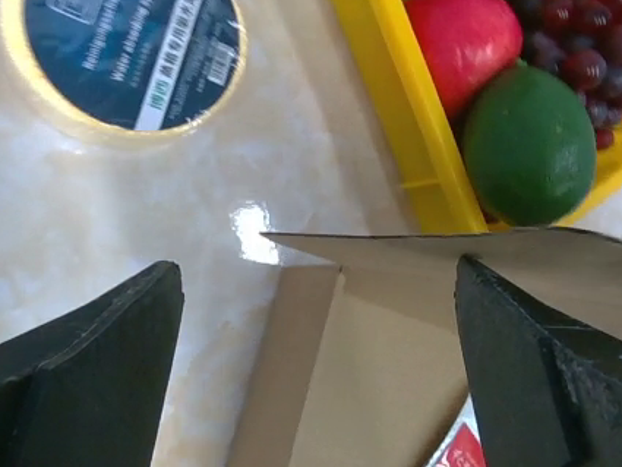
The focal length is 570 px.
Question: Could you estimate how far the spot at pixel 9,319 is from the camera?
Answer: 25.9cm

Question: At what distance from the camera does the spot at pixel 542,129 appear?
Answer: 27.5cm

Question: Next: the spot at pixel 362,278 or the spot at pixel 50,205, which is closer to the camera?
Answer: the spot at pixel 50,205

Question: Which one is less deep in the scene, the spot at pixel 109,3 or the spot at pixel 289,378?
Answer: the spot at pixel 109,3

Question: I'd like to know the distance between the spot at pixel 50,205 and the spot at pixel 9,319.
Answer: 5.4cm

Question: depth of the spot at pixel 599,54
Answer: 31.1cm

